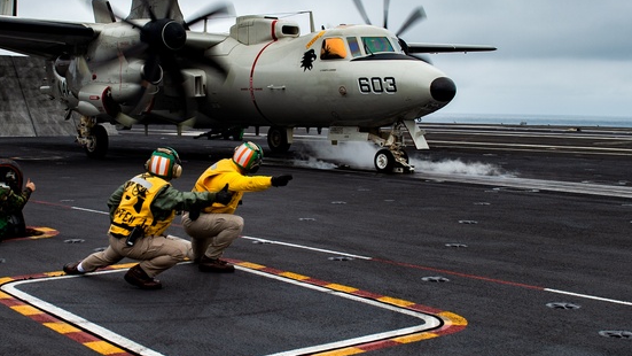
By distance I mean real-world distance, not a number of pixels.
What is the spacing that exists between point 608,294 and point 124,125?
19.7 meters

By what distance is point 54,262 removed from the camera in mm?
9078

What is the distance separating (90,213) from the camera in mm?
13319

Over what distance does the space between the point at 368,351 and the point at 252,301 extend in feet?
5.79

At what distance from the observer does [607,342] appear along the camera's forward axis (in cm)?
669

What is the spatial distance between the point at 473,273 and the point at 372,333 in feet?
9.68

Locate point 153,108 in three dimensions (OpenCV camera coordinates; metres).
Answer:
(-5.46, -2.32, 24.76)

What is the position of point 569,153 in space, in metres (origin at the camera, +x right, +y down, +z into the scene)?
(10.33, -1.08, 32.78)

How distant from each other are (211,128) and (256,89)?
477cm

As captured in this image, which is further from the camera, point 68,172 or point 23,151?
point 23,151

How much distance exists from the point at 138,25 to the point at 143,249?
17.2 m

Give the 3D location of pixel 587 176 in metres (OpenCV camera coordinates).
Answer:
(7.47, -0.09, 22.22)

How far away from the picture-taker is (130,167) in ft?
75.0

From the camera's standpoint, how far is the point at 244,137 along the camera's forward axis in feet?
151

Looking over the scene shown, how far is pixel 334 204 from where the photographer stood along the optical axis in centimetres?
1506

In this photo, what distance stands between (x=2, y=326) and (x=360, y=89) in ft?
51.8

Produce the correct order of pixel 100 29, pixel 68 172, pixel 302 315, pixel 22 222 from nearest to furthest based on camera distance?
pixel 302 315
pixel 22 222
pixel 68 172
pixel 100 29

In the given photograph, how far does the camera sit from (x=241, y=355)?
19.3 ft

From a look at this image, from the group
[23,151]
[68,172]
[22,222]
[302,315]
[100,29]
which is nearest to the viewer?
[302,315]

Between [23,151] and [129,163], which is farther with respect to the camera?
[23,151]

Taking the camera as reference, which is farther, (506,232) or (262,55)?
(262,55)

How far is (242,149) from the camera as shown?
8.46 metres

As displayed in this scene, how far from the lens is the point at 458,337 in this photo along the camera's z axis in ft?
21.8
